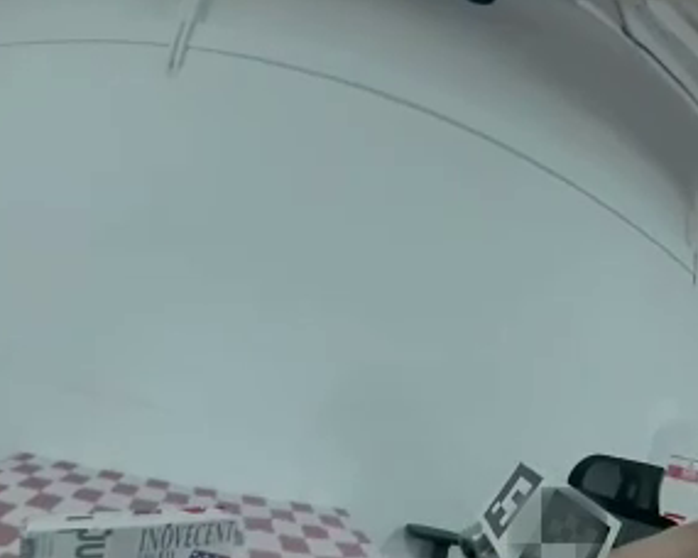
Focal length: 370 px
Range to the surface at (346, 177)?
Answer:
The surface at (346, 177) sits 121.9 cm from the camera.
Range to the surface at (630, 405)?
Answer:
The surface at (630, 405) sits 144.8 cm from the camera.
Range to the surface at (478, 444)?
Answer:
The surface at (478, 444) sits 115.6 cm from the camera.
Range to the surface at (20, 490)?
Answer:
The surface at (20, 490) sits 52.3 cm from the camera.
